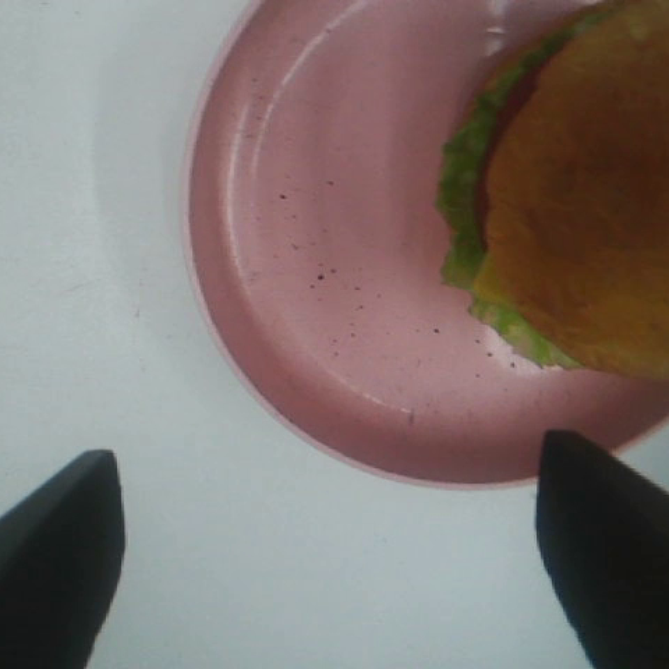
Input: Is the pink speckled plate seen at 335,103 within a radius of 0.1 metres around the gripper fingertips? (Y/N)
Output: N
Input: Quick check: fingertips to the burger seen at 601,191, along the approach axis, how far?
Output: 8.1 centimetres
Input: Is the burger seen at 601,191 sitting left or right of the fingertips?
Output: right
